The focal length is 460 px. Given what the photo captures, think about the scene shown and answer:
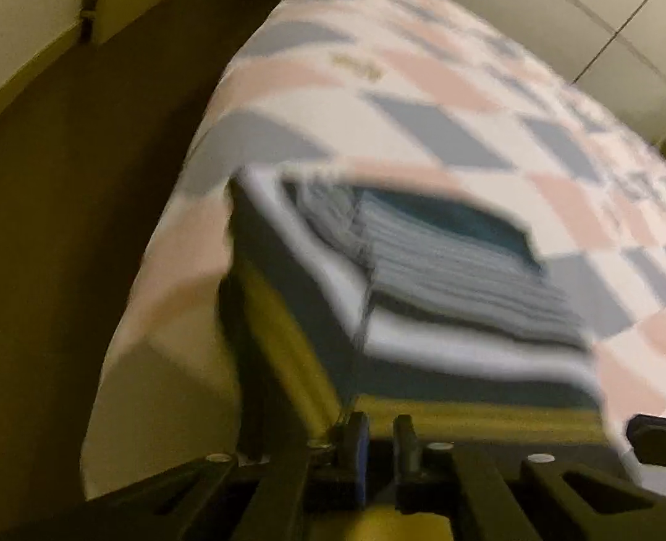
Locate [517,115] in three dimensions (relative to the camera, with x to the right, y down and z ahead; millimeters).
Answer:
(286, -255, 664)

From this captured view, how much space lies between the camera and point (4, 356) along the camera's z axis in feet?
2.413

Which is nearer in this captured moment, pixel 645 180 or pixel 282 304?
pixel 282 304

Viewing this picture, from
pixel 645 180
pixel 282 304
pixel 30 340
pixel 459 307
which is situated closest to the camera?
pixel 282 304

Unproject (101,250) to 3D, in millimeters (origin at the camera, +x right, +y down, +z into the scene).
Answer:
(-538, -56, 969)

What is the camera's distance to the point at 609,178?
30.40 inches

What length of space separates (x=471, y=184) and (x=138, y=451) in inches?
17.33

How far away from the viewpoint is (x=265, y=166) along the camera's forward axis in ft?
1.328

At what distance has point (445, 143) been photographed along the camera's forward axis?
54.2 centimetres

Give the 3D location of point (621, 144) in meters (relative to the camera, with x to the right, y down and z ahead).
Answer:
(0.794, -0.378, 1.078)

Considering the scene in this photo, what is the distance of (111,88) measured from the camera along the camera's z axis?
1299 mm

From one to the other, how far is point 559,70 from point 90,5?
2.156 meters

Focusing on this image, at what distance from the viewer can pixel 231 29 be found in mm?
1802

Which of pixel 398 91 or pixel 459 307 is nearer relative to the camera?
pixel 459 307

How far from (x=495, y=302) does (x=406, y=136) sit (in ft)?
1.065

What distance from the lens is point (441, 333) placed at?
20.9cm

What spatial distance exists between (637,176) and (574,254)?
2.204 ft

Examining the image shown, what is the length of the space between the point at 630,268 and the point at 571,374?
21.32 inches

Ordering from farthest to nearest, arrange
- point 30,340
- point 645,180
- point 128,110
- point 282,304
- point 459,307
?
point 128,110, point 645,180, point 30,340, point 459,307, point 282,304

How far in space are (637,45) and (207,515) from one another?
2643mm

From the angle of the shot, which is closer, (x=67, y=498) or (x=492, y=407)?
(x=492, y=407)

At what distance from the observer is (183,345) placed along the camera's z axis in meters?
0.288

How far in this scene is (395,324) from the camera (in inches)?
7.88
